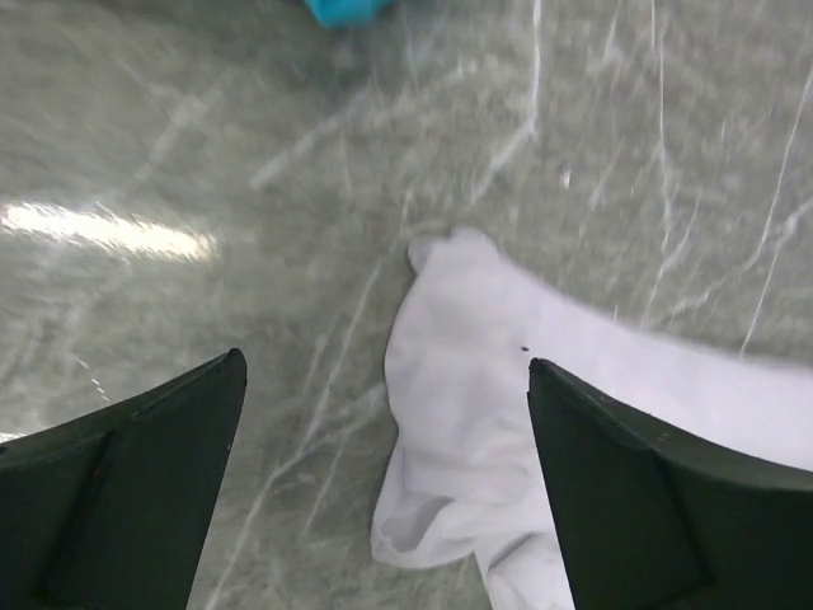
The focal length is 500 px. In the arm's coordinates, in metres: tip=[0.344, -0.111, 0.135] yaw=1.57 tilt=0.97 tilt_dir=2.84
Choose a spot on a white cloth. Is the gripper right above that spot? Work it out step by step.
White cloth: pixel (464, 486)
Where the gripper would land: (303, 346)
Error right in the picture ≈ 0.093 m
Error up in the picture ≈ -0.081 m
Picture right, in the arm's axes = (cos(yaw), sin(yaw)) = (cos(1.57), sin(1.57)) = (0.001, 1.000)
Picture up, in the arm's axes = (-sin(yaw), cos(yaw)) = (-1.000, 0.001)
Move = error right * picture right + error up * picture up = 0.093 * (0.001, 1.000) + (-0.081) * (-1.000, 0.001) = (0.081, 0.093) m
Goal = tip + move = (0.344, -0.111) + (0.081, 0.093) = (0.425, -0.018) m
Distance to move = sqrt(0.081^2 + 0.093^2) = 0.123 m
Lined up (within 0.02 m)? 0.123 >= 0.02, so no
